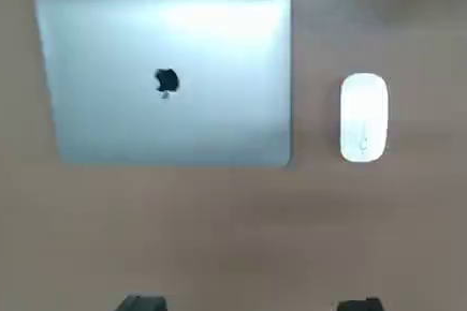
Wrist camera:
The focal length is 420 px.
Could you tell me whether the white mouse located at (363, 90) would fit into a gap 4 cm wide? No
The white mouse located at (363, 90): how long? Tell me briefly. I make the white mouse located at (363, 90) about 11.1 cm.
